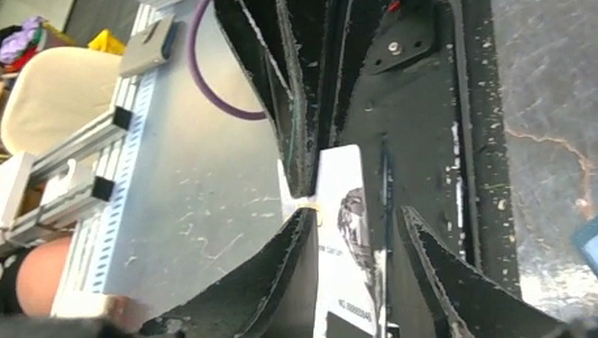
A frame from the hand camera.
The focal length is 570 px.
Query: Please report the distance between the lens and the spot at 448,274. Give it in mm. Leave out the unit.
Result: 93
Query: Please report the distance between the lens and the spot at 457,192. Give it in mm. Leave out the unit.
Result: 375
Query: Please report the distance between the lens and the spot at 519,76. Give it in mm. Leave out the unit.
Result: 375
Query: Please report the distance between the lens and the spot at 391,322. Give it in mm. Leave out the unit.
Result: 373
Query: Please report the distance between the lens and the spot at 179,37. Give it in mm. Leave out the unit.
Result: 807
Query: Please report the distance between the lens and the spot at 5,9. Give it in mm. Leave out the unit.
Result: 5081
